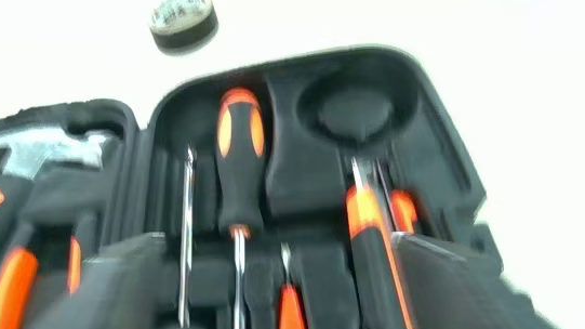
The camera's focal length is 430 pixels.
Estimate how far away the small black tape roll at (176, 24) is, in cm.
30.0
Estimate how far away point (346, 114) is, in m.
0.212
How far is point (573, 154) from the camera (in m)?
0.192
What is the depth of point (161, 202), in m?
0.202
